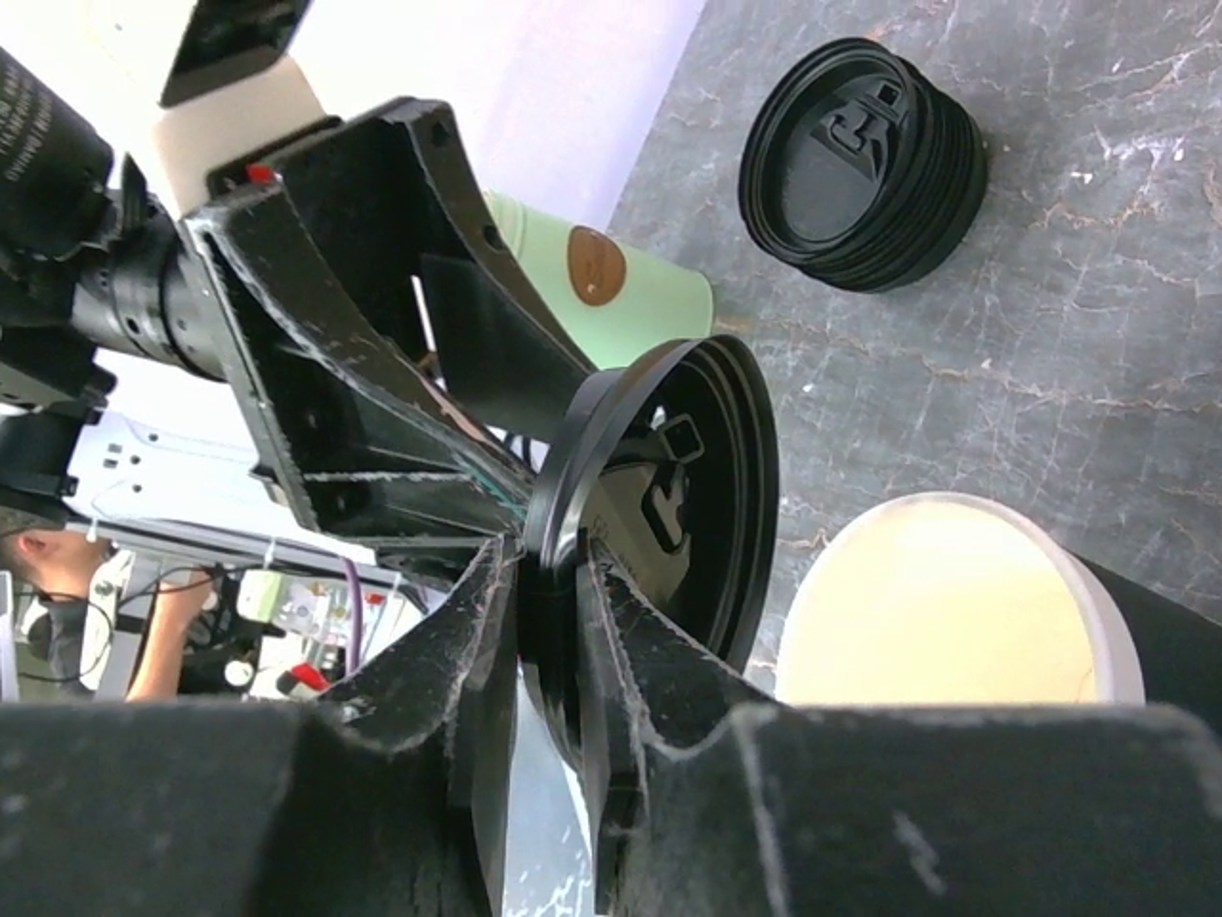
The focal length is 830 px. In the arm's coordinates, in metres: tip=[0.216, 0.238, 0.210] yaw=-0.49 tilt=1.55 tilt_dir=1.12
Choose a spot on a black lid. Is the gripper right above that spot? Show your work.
Black lid: at (686, 497)
Spot straight below the gripper: (1195, 727)
Gap right in the image: about -0.008 m
Gap up in the image: about 0.031 m
Image right, in the arm's axes = (cos(yaw), sin(yaw)) = (cos(-0.49), sin(-0.49)) = (0.882, -0.471)
Image up, in the arm's axes = (-sin(yaw), cos(yaw)) = (0.471, 0.882)
Move = gap right * image right + gap up * image up = -0.008 * (0.882, -0.471) + 0.031 * (0.471, 0.882) = (0.008, 0.031) m
New position = tip + move = (0.216, 0.238) + (0.008, 0.031) = (0.224, 0.269) m
Length of the move = sqrt(0.008^2 + 0.031^2) = 0.032 m
Lined up (within 0.02 m)? 0.032 >= 0.02, so no
